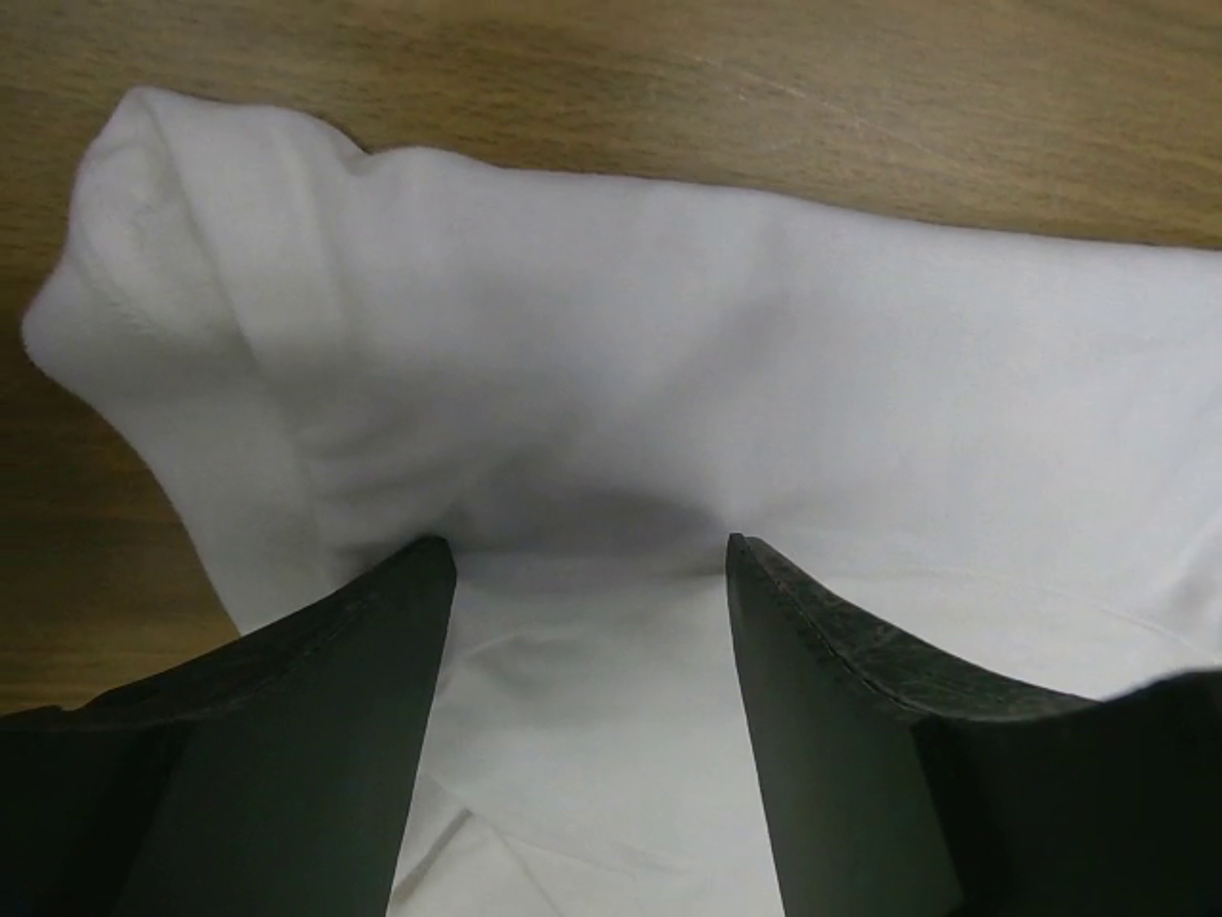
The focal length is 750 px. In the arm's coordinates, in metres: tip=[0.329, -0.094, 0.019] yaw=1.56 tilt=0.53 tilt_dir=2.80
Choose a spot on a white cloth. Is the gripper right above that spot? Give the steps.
White cloth: at (587, 377)
Spot straight below the gripper: (583, 538)
Offset right in the image ~ 0.001 m
Offset up in the image ~ 0.035 m
Image right, in the arm's axes = (cos(yaw), sin(yaw)) = (cos(1.56), sin(1.56)) = (0.011, 1.000)
Image up, in the arm's axes = (-sin(yaw), cos(yaw)) = (-1.000, 0.011)
Move = offset right * image right + offset up * image up = 0.001 * (0.011, 1.000) + 0.035 * (-1.000, 0.011) = (-0.035, 0.001) m
New position = tip + move = (0.329, -0.094) + (-0.035, 0.001) = (0.294, -0.093) m
Distance to move = sqrt((-0.035)**2 + 0.001**2) = 0.035 m
Lined up (within 0.02 m)? 0.035 >= 0.02, so no
